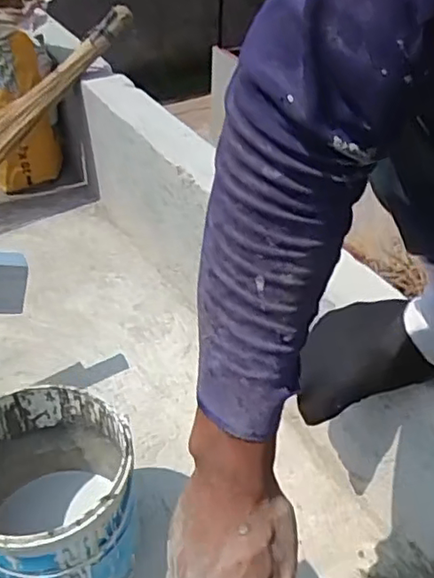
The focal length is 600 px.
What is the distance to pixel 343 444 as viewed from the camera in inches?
28.97

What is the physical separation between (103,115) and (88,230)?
221 millimetres

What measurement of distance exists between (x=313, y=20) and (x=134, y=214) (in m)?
0.85

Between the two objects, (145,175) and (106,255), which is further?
(106,255)

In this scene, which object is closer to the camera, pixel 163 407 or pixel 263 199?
pixel 263 199

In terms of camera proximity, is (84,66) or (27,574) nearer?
(27,574)

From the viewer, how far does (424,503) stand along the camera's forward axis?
625 mm

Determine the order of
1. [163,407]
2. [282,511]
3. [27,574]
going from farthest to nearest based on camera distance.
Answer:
[163,407], [27,574], [282,511]

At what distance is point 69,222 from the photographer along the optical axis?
117.3cm

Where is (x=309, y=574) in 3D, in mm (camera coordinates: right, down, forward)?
(104, 321, 656)

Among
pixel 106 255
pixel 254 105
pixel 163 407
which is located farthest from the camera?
pixel 106 255

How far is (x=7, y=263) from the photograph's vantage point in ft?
2.40

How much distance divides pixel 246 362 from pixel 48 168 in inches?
39.84

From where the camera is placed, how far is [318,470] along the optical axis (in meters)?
0.77

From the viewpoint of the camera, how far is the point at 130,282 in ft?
3.41

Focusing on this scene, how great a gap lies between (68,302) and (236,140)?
742mm

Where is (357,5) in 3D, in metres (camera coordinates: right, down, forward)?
(0.055, -0.111, 0.245)

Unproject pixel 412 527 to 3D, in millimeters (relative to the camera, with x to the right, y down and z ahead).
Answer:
(219, 268, 659)

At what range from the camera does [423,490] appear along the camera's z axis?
61.9 centimetres

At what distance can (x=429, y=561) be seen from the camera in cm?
64.8

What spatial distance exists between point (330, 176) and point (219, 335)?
11.0 cm

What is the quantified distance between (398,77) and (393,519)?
577 millimetres

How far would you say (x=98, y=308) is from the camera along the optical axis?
98.8 cm
